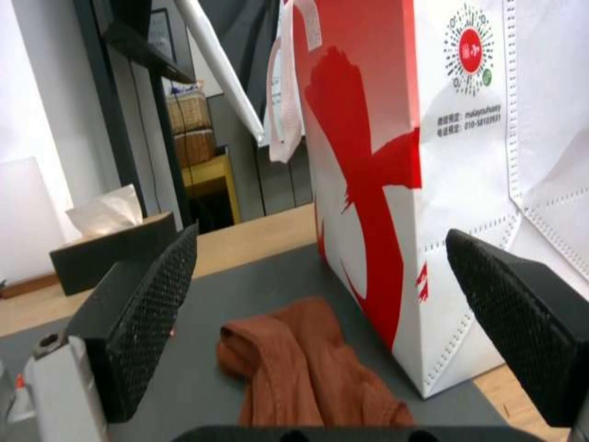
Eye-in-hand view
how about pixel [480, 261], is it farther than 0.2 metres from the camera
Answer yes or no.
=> No
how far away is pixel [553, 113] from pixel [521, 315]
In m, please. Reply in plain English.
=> Straight-line distance, pixel [521, 315] to pixel [553, 113]: 0.203 metres.
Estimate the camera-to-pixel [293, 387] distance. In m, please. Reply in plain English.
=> Along the camera's viewing axis, pixel [293, 387] is 0.242 metres out.
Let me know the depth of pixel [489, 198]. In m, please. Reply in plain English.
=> From where the picture was taken, pixel [489, 198] is about 0.216 metres away.
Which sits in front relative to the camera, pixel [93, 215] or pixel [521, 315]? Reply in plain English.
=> In the comparison between pixel [93, 215] and pixel [521, 315], the closer to the camera is pixel [521, 315].
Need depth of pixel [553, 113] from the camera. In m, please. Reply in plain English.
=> Pixel [553, 113] appears at a camera distance of 0.220 metres.
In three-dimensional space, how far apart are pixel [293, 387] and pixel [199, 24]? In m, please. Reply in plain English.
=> As the crow flies, pixel [293, 387] to pixel [199, 24] is 0.820 metres.
